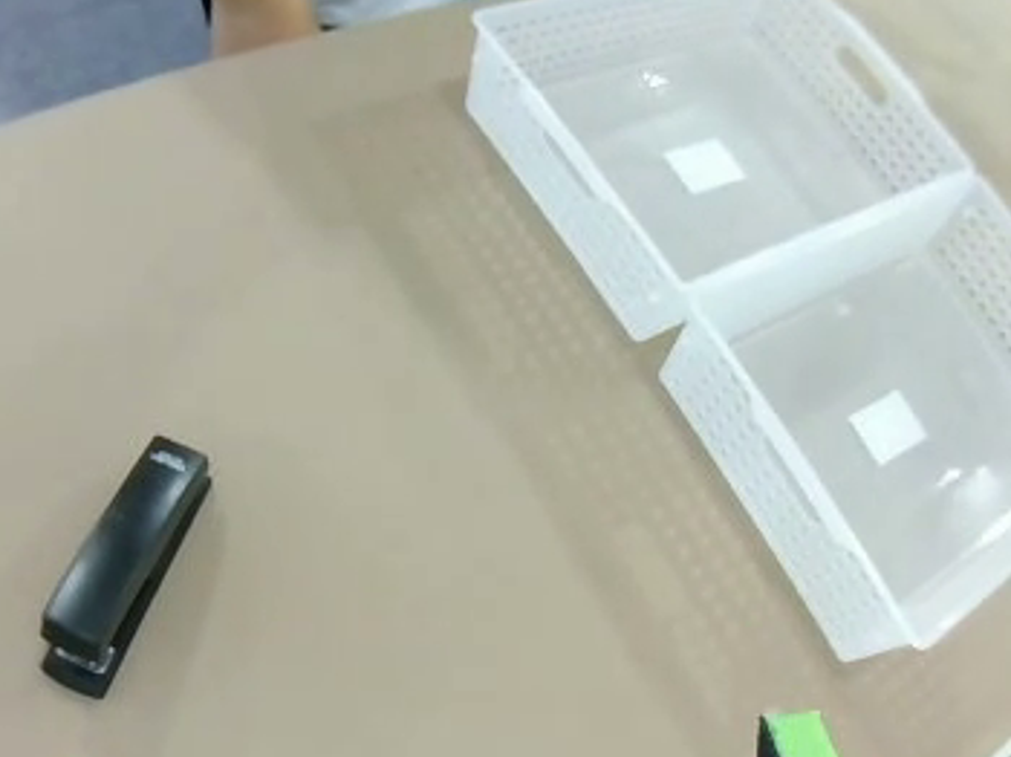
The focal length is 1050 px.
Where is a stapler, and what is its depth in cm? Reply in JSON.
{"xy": [128, 564], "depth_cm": 43.5}
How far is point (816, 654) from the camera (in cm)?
52.6
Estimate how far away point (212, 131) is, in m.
0.599
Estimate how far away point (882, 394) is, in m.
0.601
